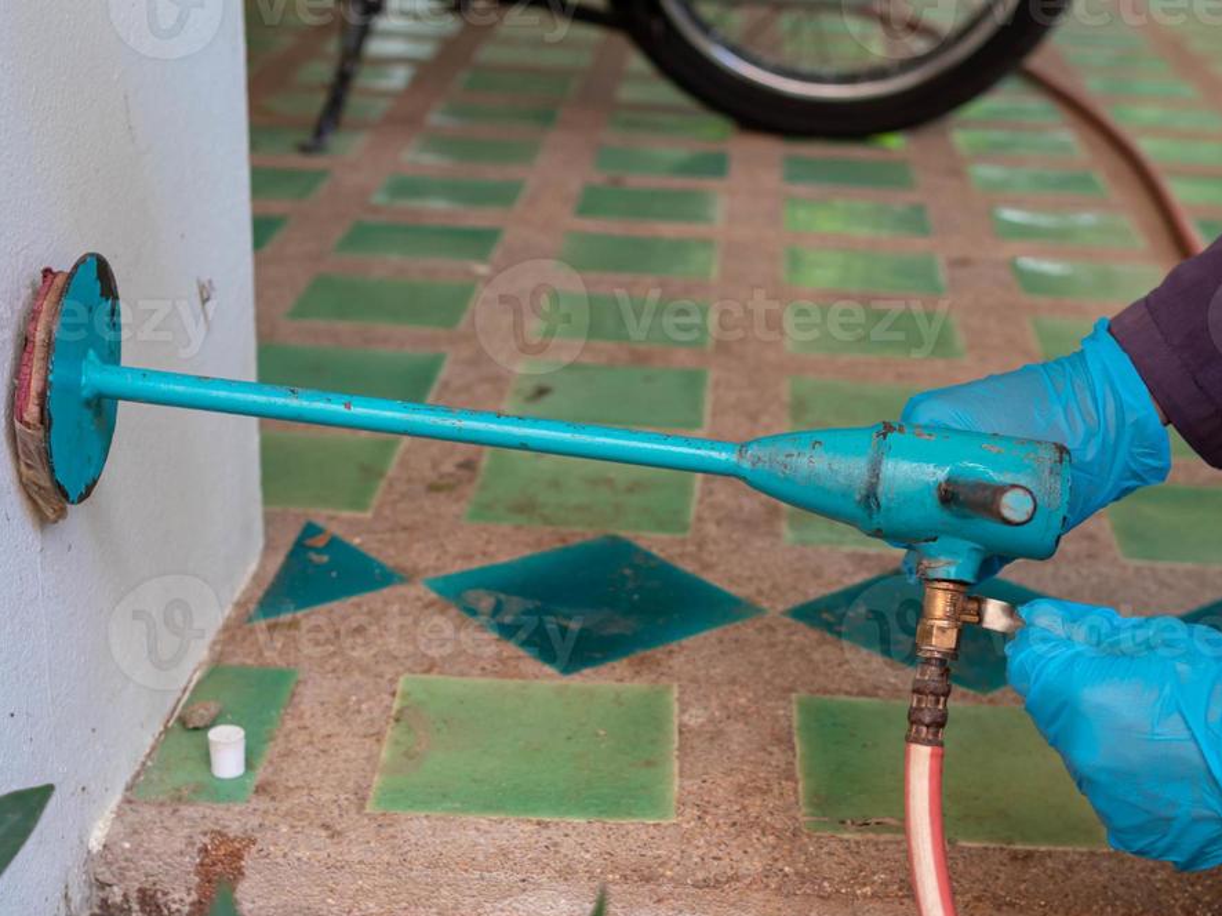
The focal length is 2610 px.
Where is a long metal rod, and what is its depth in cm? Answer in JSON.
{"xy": [408, 418], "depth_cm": 122.0}
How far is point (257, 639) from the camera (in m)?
1.54
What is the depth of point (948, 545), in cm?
118.7
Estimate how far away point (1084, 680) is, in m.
1.20
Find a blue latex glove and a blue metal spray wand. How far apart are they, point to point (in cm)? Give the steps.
Blue latex glove: pixel (1185, 734), depth ~ 118.9 cm
Blue metal spray wand: pixel (803, 473), depth ~ 119.0 cm
Offset in the image plane ~ 21.1 cm
Depth offset = 119.0 - 118.9 = 0.1 cm
Straight-line distance = sqrt(offset in the image plane**2 + depth offset**2) = sqrt(21.1**2 + 0.1**2) = 21.1 cm
